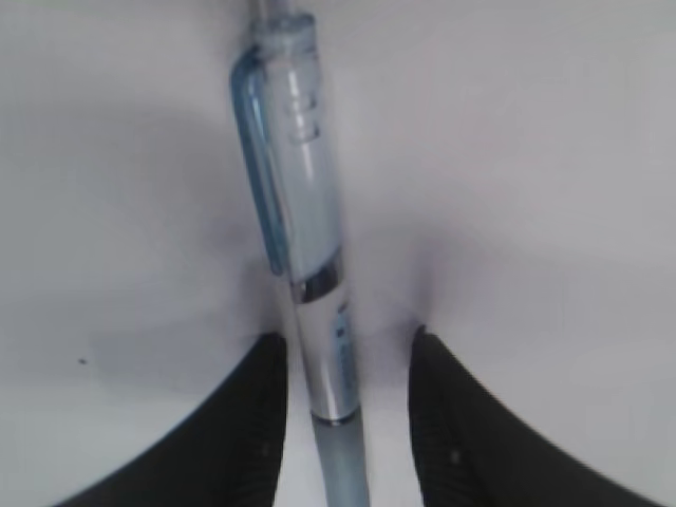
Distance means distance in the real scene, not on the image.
From the point at (x=109, y=326), how far is the point at (x=671, y=479)?
=> The point at (x=109, y=326) and the point at (x=671, y=479) sit about 16.3 cm from each other.
How far does the point at (x=109, y=326) lie from the point of view of this shot?
=> The z-distance from the camera to the point at (x=109, y=326) is 11.1 cm.
How much distance separates the camera from the point at (x=4, y=406)?
=> The point at (x=4, y=406) is at a depth of 11.7 cm.
